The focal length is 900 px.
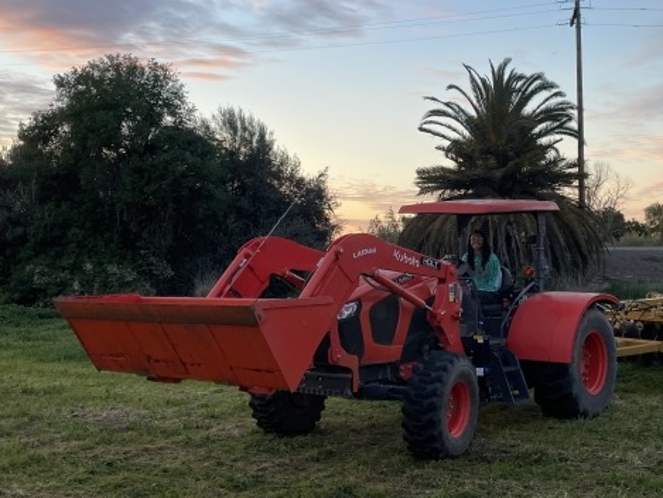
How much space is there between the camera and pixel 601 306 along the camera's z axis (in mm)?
9446

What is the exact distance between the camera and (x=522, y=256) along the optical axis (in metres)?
18.3

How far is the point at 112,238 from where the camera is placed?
27.4m

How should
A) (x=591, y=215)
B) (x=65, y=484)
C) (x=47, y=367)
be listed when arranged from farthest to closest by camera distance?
(x=591, y=215) > (x=47, y=367) > (x=65, y=484)

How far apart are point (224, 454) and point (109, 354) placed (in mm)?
1370

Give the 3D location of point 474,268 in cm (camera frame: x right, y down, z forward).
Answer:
(137, 18, 861)

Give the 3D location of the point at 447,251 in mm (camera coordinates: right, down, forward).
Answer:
(2421, 45, 18765)

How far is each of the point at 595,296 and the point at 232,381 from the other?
4.09 metres

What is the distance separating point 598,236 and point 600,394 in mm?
11923

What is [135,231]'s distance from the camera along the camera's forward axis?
2761 cm

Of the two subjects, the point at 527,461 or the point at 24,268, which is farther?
the point at 24,268

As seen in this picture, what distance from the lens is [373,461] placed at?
23.5 feet

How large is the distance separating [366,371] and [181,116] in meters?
22.7

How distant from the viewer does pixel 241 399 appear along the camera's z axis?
1018cm

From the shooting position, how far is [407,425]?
270 inches

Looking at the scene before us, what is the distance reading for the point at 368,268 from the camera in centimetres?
694

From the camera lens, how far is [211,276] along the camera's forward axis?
85.0 feet

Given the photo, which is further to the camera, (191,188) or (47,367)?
(191,188)

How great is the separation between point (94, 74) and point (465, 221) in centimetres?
2201

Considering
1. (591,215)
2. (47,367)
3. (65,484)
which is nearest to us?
(65,484)

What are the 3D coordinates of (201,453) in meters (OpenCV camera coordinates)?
(-1.08, 1.70, 7.66)

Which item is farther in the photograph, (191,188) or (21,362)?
(191,188)

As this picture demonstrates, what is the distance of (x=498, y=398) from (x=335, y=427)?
5.30ft
